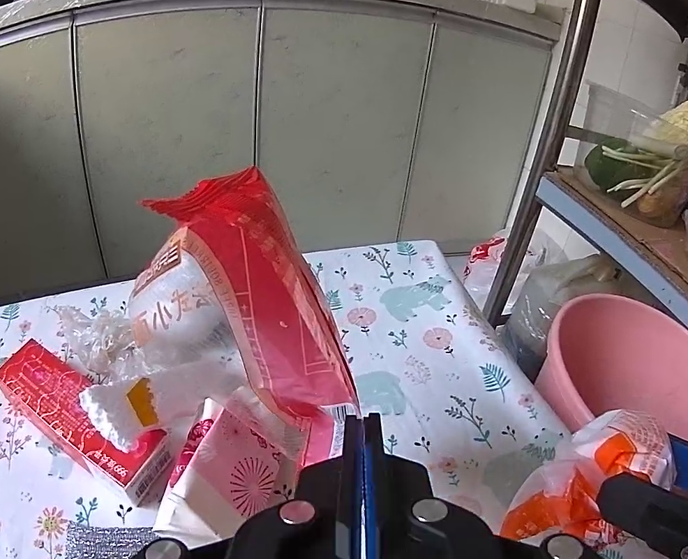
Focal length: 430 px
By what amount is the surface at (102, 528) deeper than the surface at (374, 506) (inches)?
3.6 inches
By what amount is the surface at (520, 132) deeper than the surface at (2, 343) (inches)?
33.4 inches
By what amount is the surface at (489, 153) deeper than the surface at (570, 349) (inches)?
29.6 inches
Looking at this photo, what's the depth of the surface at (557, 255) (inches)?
39.8 inches
